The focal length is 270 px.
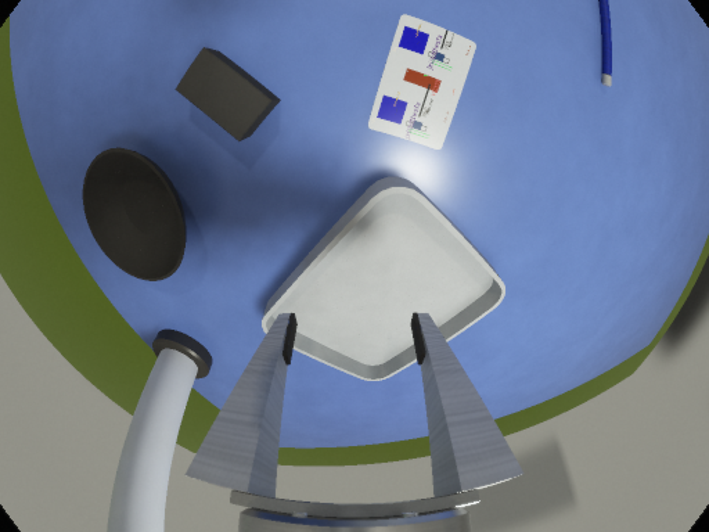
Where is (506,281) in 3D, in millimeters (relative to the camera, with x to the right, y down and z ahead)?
(155, 16, 241)

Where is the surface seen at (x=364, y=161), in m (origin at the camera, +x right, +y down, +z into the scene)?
(0.007, -0.072, 0.174)

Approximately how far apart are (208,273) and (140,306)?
0.141m

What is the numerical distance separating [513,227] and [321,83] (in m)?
0.192

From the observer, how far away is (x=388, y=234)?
0.674 feet

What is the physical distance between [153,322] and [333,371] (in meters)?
0.250

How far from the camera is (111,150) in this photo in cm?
12.0

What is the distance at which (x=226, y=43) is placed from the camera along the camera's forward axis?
118mm

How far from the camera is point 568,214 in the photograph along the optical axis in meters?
0.195

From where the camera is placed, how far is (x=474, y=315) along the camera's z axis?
242 millimetres

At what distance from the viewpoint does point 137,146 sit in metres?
0.151

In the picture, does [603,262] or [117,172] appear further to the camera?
[603,262]

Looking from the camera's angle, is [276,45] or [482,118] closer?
[276,45]

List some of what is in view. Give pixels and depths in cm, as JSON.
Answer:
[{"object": "box", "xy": [226, 93], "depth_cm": 12.1}, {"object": "tray", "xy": [385, 283], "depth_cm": 23.4}, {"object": "card", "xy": [421, 82], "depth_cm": 14.0}, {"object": "bowl", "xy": [135, 214], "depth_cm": 18.2}]

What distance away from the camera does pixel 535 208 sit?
19.3 cm

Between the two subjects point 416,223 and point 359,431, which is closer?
point 416,223

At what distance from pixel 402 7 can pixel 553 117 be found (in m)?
0.140

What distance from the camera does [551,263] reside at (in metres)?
0.229
